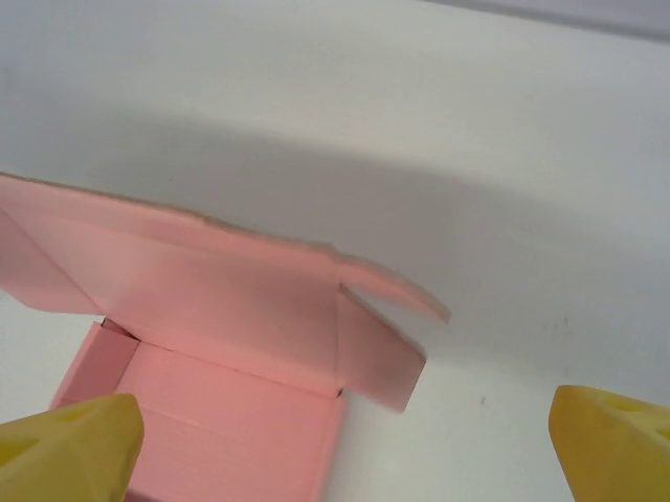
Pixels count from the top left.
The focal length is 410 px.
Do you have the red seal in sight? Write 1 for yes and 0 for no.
0

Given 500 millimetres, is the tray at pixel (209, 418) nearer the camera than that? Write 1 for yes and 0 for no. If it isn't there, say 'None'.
1

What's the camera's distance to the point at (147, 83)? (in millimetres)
About 368 millimetres

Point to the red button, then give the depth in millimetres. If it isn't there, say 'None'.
None

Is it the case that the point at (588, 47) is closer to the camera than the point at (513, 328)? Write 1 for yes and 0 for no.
0

